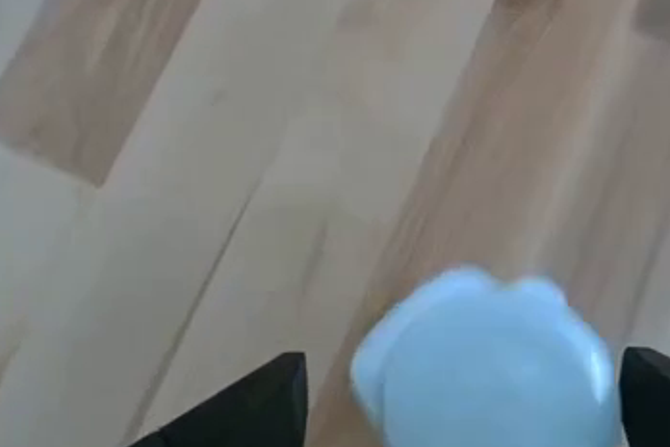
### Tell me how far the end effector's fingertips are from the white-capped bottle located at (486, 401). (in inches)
About 0.3in.

